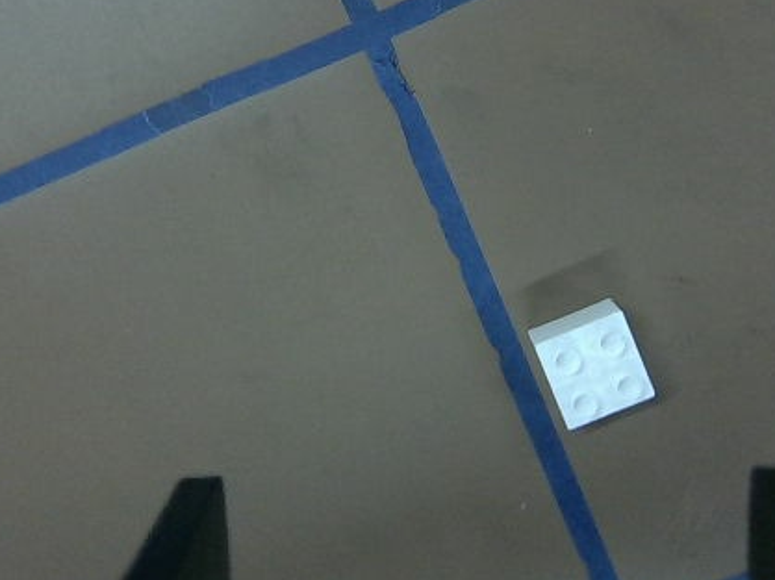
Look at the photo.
* **the block camera depth:** 0.29 metres
* **the block lateral side:** right
